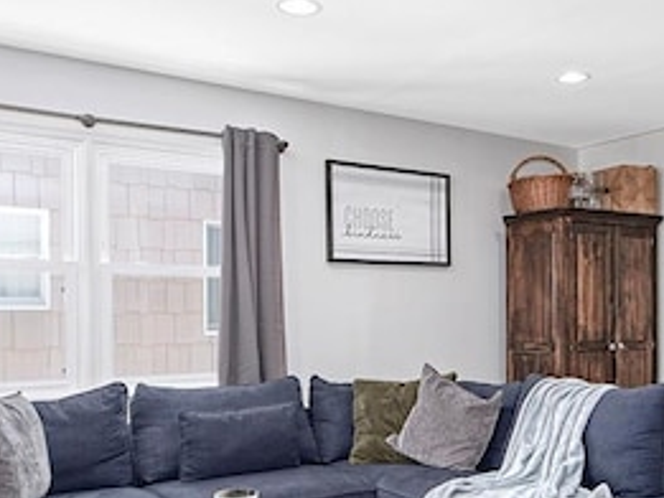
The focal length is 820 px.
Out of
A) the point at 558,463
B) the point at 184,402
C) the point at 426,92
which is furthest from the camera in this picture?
the point at 426,92

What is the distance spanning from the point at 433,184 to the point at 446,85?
96cm

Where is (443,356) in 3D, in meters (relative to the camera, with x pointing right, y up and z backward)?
(0.75, -0.72, -5.30)

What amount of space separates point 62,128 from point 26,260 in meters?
0.66

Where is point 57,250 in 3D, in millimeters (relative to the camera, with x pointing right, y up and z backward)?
(-1302, -32, -4286)

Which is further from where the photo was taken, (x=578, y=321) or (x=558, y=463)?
(x=578, y=321)

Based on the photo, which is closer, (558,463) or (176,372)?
(558,463)

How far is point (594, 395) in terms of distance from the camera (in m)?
3.37

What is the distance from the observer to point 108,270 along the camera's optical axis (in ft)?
14.3

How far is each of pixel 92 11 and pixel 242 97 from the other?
1.24 meters

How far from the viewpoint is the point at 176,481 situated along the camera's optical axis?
373 cm

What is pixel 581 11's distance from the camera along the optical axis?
134 inches

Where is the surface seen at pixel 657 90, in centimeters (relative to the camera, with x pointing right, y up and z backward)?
(182, 89, -447)

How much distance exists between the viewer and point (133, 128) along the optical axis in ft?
14.7

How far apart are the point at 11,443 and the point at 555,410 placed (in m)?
2.18

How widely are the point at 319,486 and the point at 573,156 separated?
3654mm

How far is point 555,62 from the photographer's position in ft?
13.4

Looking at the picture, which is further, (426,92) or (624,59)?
(426,92)

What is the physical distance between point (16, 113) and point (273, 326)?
61.5 inches

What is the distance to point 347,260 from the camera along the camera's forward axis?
197 inches

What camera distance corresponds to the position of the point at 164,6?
3.60 meters

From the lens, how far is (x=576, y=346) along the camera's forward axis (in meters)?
4.98

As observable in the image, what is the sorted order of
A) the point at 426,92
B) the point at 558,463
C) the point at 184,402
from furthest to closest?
the point at 426,92 > the point at 184,402 > the point at 558,463
